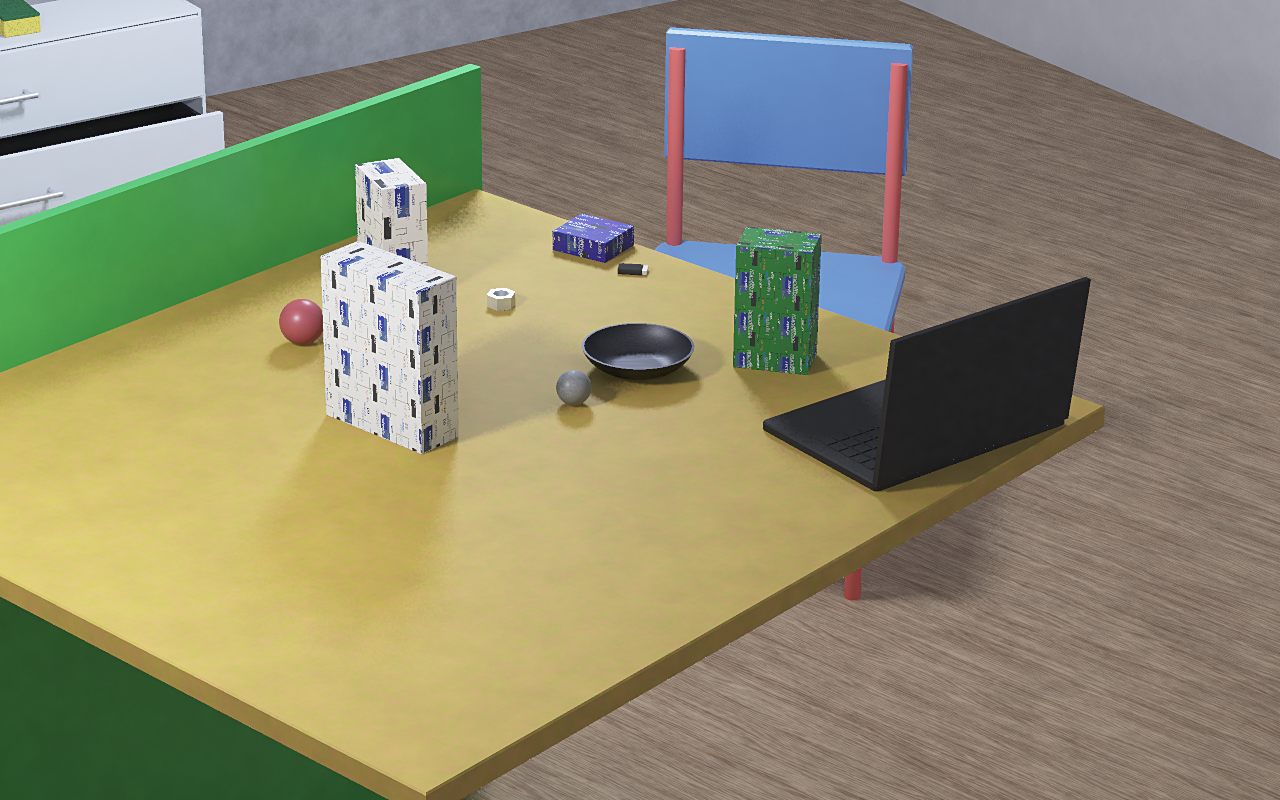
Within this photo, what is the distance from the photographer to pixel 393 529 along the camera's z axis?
11.002 feet

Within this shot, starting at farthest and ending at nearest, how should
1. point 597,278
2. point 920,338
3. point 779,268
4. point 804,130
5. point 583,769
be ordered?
point 804,130, point 583,769, point 597,278, point 779,268, point 920,338

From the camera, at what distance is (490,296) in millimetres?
3892

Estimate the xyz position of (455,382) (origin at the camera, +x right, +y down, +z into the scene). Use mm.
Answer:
(-213, -20, 3528)

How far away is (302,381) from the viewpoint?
3.695 meters

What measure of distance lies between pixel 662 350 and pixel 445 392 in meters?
0.357

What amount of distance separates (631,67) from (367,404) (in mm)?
4147

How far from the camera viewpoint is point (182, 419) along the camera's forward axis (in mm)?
3597

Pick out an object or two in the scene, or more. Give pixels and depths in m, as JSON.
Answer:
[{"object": "nut", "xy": [501, 299], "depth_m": 3.887}, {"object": "box", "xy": [390, 346], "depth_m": 3.494}]

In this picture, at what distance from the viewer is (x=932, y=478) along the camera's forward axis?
3.480 metres

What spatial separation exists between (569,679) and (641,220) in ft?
12.105

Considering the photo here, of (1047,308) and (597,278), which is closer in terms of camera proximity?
(1047,308)

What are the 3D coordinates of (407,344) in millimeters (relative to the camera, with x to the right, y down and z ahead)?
(-264, -63, 3474)

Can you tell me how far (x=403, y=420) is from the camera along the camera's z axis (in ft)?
11.554

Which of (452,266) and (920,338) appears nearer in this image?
(920,338)

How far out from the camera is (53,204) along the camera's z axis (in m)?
5.324

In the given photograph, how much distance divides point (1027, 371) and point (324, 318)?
81.5 cm

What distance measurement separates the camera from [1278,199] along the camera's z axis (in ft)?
22.477
